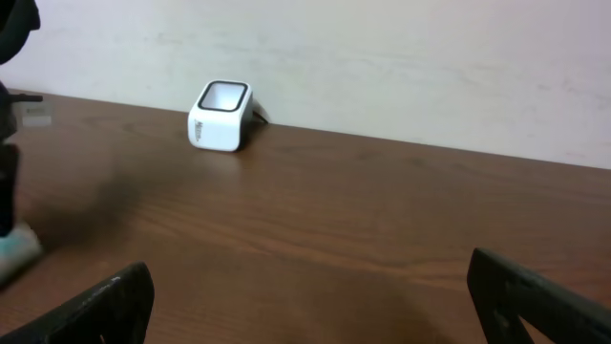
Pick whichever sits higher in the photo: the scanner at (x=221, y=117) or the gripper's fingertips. In the photo, the scanner at (x=221, y=117) appears higher than the gripper's fingertips.
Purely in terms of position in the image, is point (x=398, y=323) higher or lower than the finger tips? Point (x=398, y=323) is lower in the image.
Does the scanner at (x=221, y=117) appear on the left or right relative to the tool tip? Confirmed: left.
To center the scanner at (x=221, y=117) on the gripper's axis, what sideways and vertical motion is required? Go 131 millimeters left and 56 millimeters down.
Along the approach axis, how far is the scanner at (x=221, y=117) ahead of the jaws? The scanner at (x=221, y=117) is 411 millimeters ahead.
